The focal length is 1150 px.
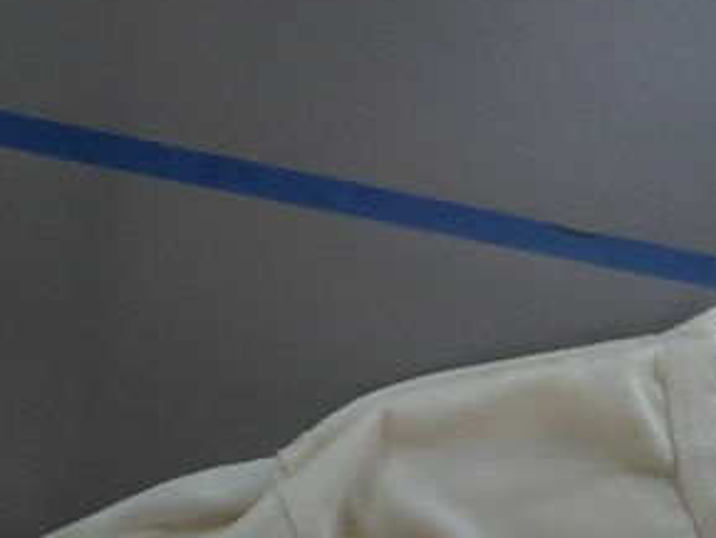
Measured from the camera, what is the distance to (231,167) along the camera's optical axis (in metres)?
0.324

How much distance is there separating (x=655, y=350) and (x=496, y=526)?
0.065 meters

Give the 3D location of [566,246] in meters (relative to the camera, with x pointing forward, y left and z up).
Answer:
(0.336, -0.061, 0.007)

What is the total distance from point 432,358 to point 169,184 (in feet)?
0.285

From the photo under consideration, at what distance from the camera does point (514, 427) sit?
312mm

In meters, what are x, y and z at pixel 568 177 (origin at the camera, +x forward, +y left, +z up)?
(0.341, -0.063, 0.027)

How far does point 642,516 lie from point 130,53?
19.1 centimetres

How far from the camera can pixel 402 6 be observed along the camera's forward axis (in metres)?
0.347

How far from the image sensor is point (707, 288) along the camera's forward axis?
34.0 centimetres

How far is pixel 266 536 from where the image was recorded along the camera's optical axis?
0.968 ft

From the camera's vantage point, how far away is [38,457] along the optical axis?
296 millimetres

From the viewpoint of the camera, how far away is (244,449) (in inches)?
12.02

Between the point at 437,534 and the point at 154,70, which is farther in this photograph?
the point at 154,70

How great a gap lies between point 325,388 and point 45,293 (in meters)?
0.077

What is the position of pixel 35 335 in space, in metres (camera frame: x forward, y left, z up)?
(0.304, 0.083, -0.017)

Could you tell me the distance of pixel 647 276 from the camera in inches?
13.28

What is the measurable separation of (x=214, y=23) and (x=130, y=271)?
78mm

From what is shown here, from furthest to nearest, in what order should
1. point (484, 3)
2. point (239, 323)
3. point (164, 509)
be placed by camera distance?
point (484, 3) > point (239, 323) > point (164, 509)

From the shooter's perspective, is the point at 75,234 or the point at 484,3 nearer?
the point at 75,234

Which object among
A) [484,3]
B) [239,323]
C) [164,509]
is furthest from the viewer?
[484,3]

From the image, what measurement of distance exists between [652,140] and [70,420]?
187mm

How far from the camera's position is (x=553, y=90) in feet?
1.142

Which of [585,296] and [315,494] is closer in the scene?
[315,494]
